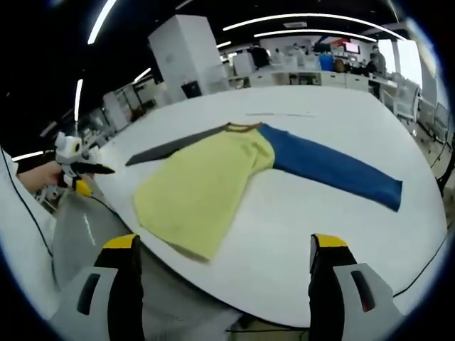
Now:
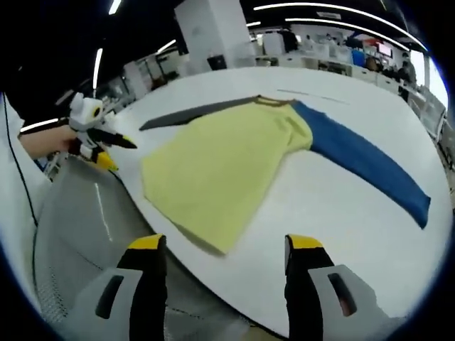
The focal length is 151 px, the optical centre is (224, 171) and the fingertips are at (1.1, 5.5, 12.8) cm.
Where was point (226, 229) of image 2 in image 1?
[208, 241]
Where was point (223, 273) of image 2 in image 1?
[210, 275]
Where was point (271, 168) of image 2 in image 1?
[239, 189]
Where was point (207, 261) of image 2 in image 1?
[196, 267]
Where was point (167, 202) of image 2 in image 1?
[158, 226]
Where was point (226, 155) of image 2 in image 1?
[203, 183]
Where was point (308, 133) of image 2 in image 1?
[270, 154]
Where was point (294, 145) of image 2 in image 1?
[258, 167]
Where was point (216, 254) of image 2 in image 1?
[201, 261]
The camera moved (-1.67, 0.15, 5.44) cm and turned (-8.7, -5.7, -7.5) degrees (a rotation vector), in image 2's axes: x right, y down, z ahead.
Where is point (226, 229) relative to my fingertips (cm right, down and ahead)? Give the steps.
In image 1: (208, 241)
Lens distortion: too large to triangulate
Depth ≈ 17.2 cm
Right of the camera ≈ 0.2 cm
Down from the camera ≈ 7.0 cm
Offset = (right, down, depth) - fingertips = (0.2, 7.0, 17.2) - (1.1, 5.5, 12.8) = (-0.9, 1.5, 4.4) cm
Would closing now pinch that exact spot? no
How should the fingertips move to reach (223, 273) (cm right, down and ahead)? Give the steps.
In image 1: (210, 275)
Lens distortion: too large to triangulate
Depth ≈ 13.7 cm
Right of the camera ≈ -0.1 cm
Down from the camera ≈ 11.2 cm
Offset = (right, down, depth) - fingertips = (-0.1, 11.2, 13.7) - (1.1, 5.5, 12.8) = (-1.2, 5.7, 0.9) cm
Would closing now pinch that exact spot? no
